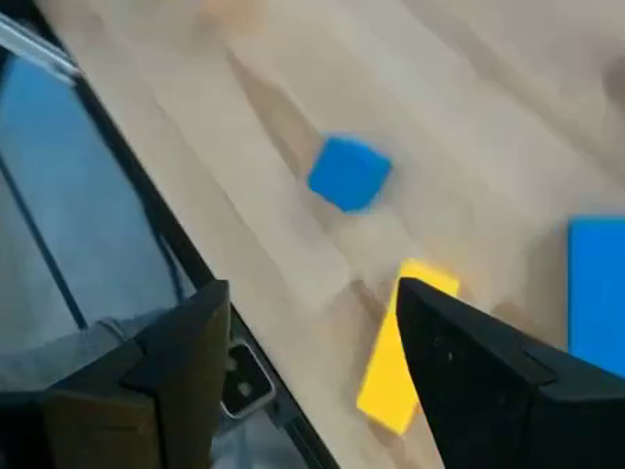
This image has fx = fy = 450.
To swap the places of the blue block seen at 603,237 and the yellow block seen at 386,398, which way in the image must the blue block seen at 603,237 move, left or right?
Answer: left
Moving a pointer leftward across the image, is the yellow block seen at 386,398 reached after the blue block seen at 603,237?
Answer: yes
